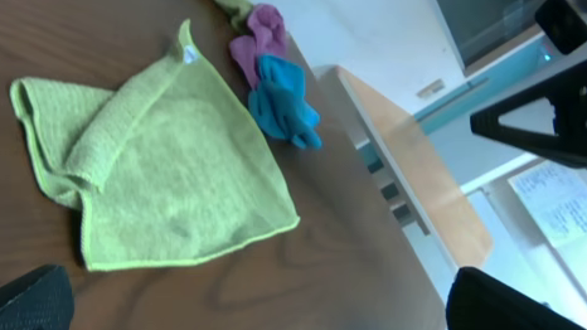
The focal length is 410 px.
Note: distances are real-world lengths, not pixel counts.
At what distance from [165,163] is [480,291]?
0.340 metres

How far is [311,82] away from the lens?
1.047m

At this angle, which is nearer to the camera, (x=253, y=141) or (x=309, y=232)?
(x=253, y=141)

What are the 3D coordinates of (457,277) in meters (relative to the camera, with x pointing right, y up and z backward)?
(0.037, -0.025, -0.098)

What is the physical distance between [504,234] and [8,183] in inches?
125.04

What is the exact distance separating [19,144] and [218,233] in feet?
0.651

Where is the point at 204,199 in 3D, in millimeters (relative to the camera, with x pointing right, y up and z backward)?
(-90, -35, -408)

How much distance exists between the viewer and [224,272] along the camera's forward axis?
1.264 feet

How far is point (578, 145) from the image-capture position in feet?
0.855

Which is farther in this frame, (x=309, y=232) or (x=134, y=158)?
(x=309, y=232)

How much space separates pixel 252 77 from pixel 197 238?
35.1cm

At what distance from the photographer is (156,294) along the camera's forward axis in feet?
1.003

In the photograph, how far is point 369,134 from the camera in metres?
1.267

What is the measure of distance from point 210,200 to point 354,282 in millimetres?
301

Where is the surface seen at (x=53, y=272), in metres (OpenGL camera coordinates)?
(-0.052, -0.024, -0.086)

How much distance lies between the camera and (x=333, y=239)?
637 mm

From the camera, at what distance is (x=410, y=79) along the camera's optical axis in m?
1.662

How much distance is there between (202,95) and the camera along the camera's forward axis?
1.683 feet

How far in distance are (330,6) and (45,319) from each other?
109.9 cm

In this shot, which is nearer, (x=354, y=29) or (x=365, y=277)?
(x=365, y=277)

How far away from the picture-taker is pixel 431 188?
152.4 centimetres

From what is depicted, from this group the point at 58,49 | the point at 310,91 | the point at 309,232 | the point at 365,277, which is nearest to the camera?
the point at 58,49

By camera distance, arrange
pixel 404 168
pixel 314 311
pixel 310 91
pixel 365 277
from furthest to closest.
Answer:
pixel 404 168
pixel 310 91
pixel 365 277
pixel 314 311
